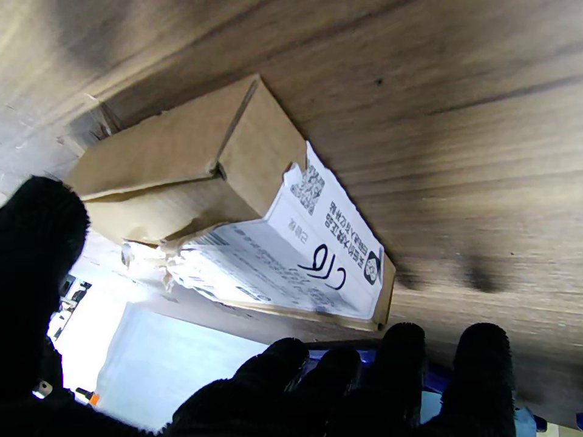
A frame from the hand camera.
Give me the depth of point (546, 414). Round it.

32 centimeters

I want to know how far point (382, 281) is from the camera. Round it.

14 centimeters

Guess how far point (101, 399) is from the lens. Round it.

91 centimeters

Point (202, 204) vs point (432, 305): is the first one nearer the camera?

yes

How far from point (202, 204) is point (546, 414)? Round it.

41 centimeters

